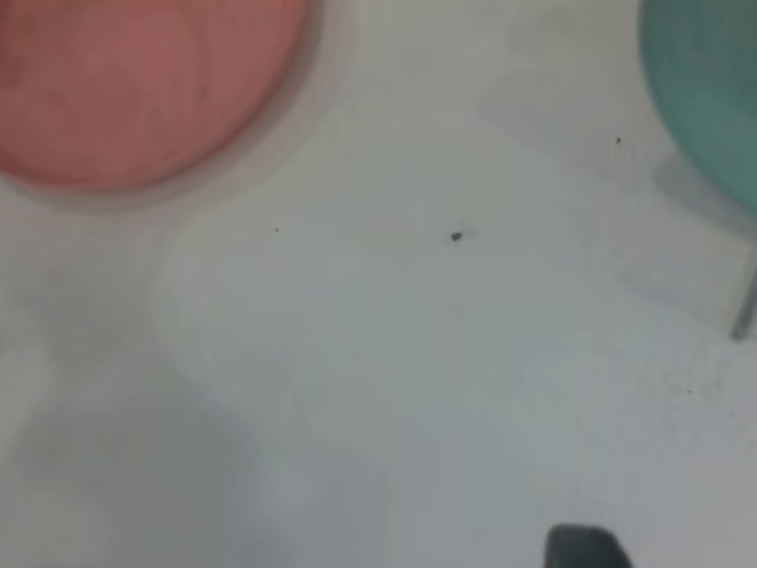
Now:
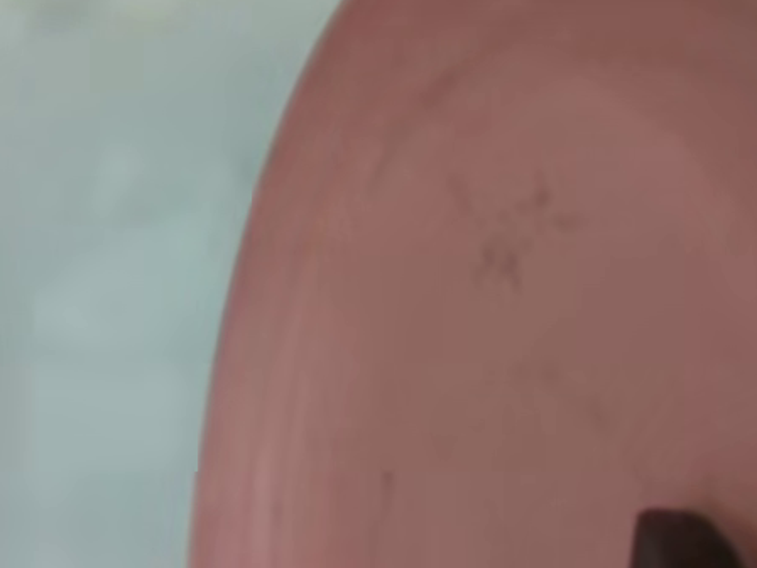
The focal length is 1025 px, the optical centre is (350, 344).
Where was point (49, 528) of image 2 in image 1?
[300, 493]
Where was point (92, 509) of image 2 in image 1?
[326, 467]
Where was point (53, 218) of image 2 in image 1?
[193, 271]
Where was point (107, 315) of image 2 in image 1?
[270, 325]
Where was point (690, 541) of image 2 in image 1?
on the gripper
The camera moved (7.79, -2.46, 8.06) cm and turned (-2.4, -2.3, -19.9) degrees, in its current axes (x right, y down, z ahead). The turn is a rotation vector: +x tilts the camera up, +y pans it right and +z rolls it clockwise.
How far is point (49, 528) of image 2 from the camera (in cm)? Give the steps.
Match in image 1: (300, 493)
Lens distortion: small
With the camera's turn undone = (300, 493) rotated by (2.4, 2.3, 19.9) degrees = (300, 431)
Disparity in x = 300 − 49 = 251 px
Pixels from centre = 300 − 350 = -50 px
Depth = (focal length × move right − pixels from centre × move ahead) ÷ disparity = (1025 × 7.79 − (-50) × 8.06) ÷ 251 = (7984.75 − (-403)) ÷ 251 = 8387.75 ÷ 251 = 33.4 cm
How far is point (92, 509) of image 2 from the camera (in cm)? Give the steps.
Match in image 1: (326, 467)
Lens distortion: small
With the camera's turn undone = (326, 467) rotated by (2.4, 2.3, 19.9) degrees = (333, 416)
Disparity in x = 333 − 92 = 241 px
Pixels from centre = 333 − 350 = -17 px
Depth = (focal length × move right − pixels from centre × move ahead) ÷ disparity = (1025 × 7.79 − (-17) × 8.06) ÷ 241 = (7984.75 − (-137.02)) ÷ 241 = 8121.77 ÷ 241 = 33.7 cm
